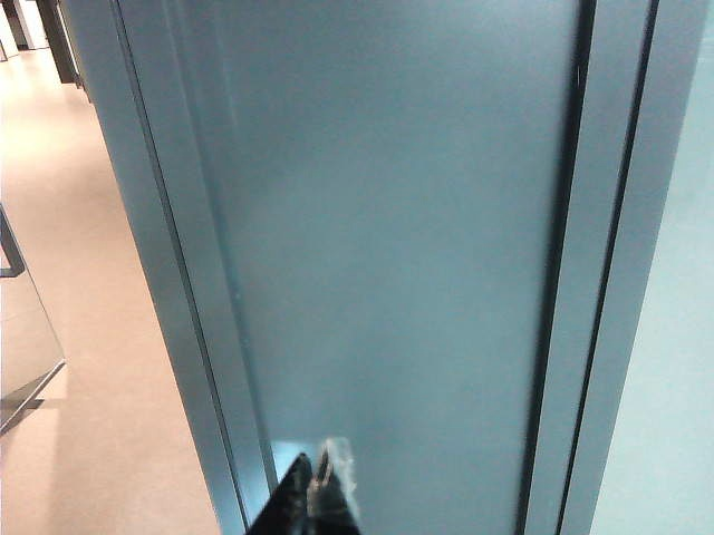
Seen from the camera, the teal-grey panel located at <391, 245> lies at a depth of 311 mm.
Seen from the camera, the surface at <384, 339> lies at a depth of 343 mm.
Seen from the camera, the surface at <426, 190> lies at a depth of 294 mm.
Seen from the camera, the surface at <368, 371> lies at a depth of 355 mm.
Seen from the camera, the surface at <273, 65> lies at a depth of 263 mm.
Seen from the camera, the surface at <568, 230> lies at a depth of 293 mm.
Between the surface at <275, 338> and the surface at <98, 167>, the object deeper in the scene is the surface at <98, 167>.
